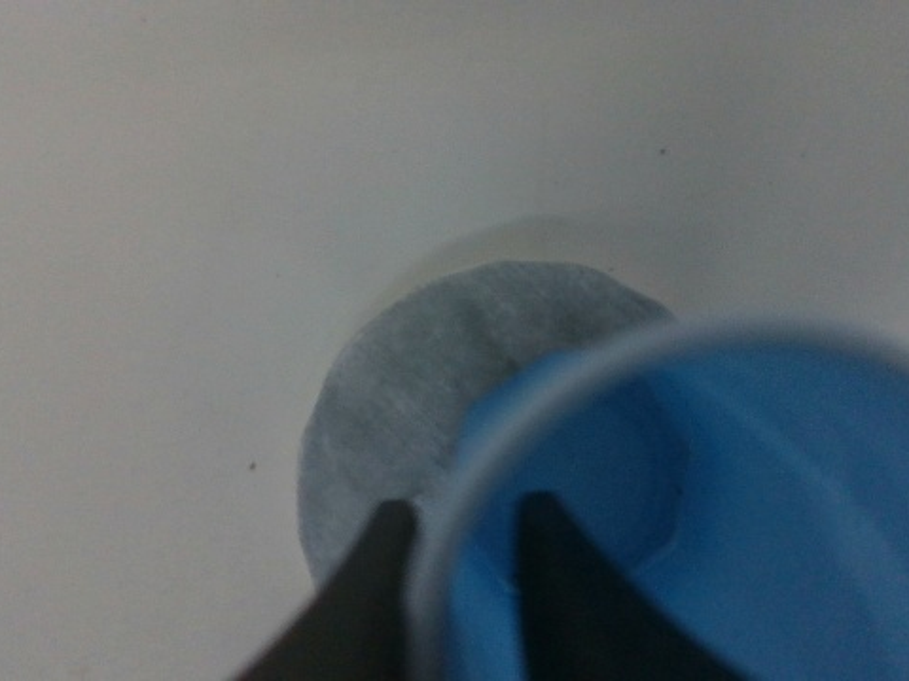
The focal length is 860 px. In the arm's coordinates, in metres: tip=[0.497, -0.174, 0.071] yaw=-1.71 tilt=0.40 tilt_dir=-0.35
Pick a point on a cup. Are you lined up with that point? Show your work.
Cup: at (786, 511)
Going straight down, the gripper lands at: (448, 491)
Offset right in the image ≈ 0.069 m
Offset up in the image ≈ -0.008 m
Image right, in the arm's axes = (cos(yaw), sin(yaw)) = (cos(-1.71), sin(-1.71)) = (-0.139, -0.990)
Image up, in the arm's axes = (-sin(yaw), cos(yaw)) = (0.990, -0.139)
Move = offset right * image right + offset up * image up = 0.069 * (-0.139, -0.990) + (-0.008) * (0.990, -0.139) = (-0.018, -0.067) m
Goal = tip + move = (0.497, -0.174) + (-0.018, -0.067) = (0.479, -0.241) m
Length of the move = sqrt((-0.018)^2 + (-0.067)^2) = 0.069 m
Lined up (within 0.02 m)? 0.069 >= 0.02, so no
